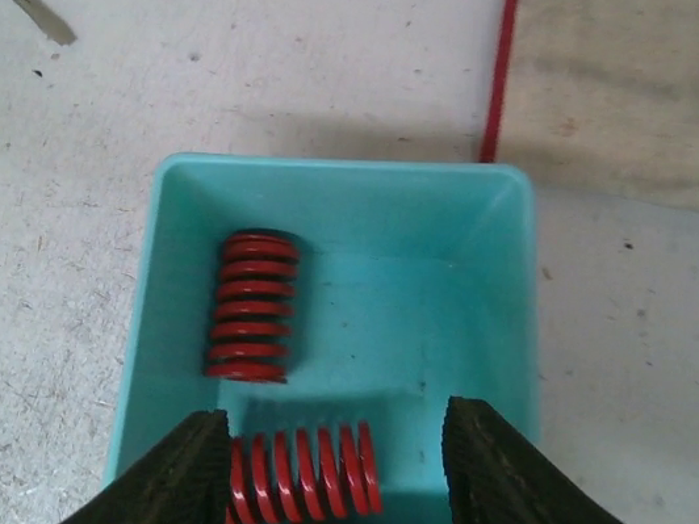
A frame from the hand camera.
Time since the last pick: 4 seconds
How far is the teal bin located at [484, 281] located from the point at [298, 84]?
12.8 centimeters.
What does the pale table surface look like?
Speckled, scuffed and scratched
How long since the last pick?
It has been 4 seconds since the last pick.
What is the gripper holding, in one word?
Nothing
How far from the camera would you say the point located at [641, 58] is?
22.0 centimeters.
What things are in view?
Red springs, teal bin, gripper fingers, beige sheet
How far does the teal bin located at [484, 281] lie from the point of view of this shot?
17.4 centimeters.
